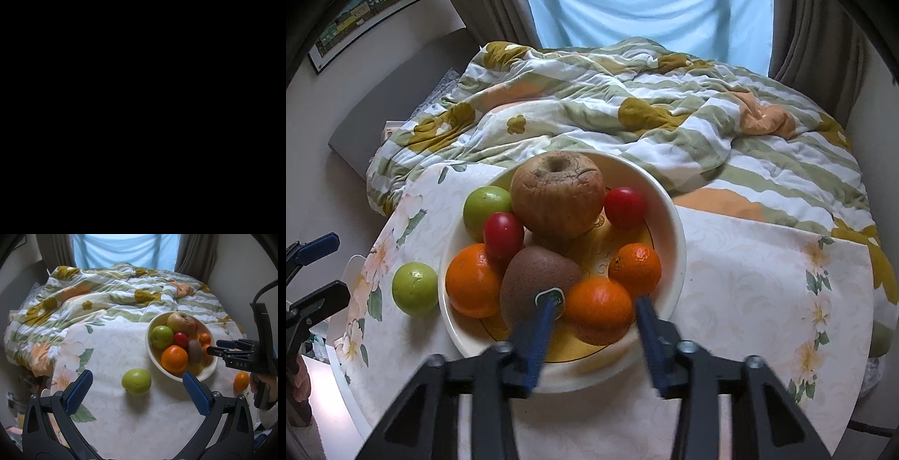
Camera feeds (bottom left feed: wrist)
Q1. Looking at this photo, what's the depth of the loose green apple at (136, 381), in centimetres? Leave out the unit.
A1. 16.9

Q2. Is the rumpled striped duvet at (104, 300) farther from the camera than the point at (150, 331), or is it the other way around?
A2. rumpled striped duvet at (104, 300)

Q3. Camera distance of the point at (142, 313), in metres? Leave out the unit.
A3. 0.589

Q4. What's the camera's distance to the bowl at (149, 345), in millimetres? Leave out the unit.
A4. 231

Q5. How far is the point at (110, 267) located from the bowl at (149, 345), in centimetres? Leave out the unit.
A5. 108.9

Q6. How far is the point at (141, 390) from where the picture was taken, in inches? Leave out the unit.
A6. 6.6

